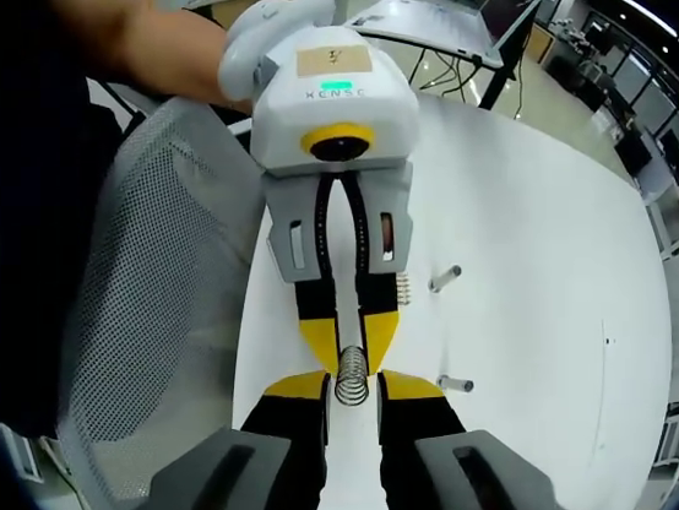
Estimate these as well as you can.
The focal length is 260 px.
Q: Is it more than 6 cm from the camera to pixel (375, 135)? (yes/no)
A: yes
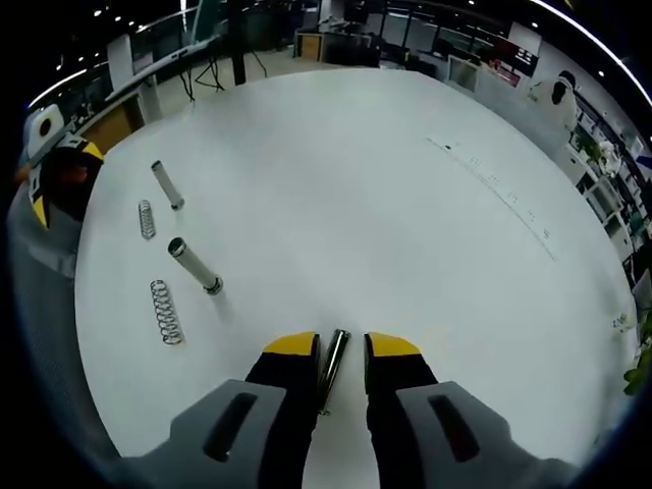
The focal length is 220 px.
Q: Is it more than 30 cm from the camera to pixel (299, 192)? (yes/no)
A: no
